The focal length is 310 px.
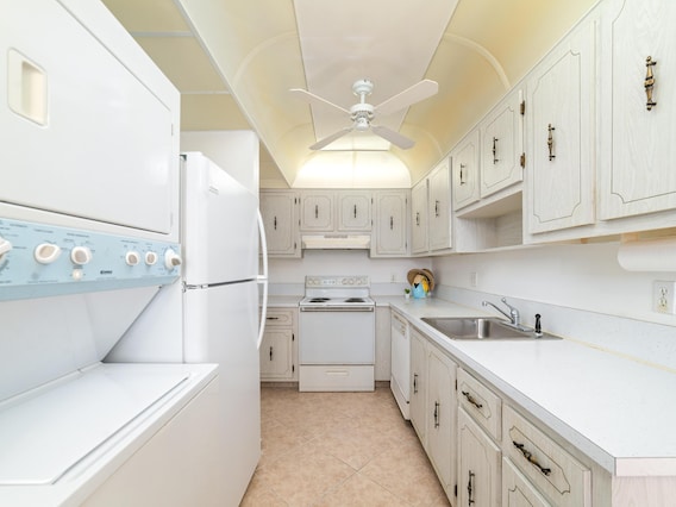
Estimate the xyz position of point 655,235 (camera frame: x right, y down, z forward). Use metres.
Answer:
(1.08, -0.06, 1.02)

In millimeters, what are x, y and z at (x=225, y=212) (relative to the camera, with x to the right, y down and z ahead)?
(-535, -196, 1476)

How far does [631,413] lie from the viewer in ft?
2.59

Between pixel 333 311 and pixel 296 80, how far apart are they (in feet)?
7.15

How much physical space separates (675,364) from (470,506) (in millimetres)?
967

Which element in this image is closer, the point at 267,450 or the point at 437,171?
the point at 267,450

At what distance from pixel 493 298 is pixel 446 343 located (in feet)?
3.35

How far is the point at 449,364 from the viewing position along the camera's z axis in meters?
1.58

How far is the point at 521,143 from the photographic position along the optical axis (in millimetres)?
1448

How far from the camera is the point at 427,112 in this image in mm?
2727

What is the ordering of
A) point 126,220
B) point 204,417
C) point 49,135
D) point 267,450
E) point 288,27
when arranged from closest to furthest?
1. point 49,135
2. point 126,220
3. point 204,417
4. point 288,27
5. point 267,450

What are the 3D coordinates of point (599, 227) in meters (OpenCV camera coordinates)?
(0.90, -0.09, 1.05)

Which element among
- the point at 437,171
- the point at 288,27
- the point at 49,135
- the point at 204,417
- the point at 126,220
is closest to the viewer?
the point at 49,135

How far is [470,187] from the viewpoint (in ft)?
6.58

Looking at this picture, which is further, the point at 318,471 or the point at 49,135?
the point at 318,471

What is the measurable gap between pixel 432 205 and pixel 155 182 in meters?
2.33

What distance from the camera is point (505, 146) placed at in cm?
158

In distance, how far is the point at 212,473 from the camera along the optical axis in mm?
1185

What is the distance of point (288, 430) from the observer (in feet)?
8.21

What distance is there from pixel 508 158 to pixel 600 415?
3.94 ft

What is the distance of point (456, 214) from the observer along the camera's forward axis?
7.54 feet

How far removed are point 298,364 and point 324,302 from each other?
708 millimetres

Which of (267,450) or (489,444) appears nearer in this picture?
(489,444)
